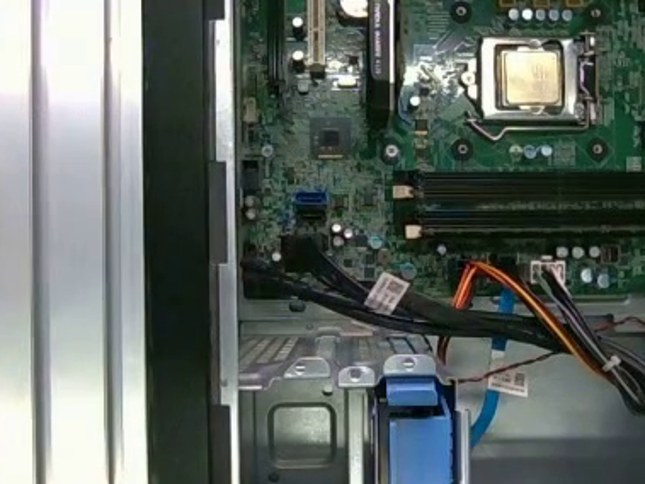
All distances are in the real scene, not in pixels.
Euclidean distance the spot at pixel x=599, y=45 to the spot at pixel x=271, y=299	9.0 inches
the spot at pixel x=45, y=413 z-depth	15.2 inches
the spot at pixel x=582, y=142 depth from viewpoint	14.2 inches
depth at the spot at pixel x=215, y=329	8.3 inches
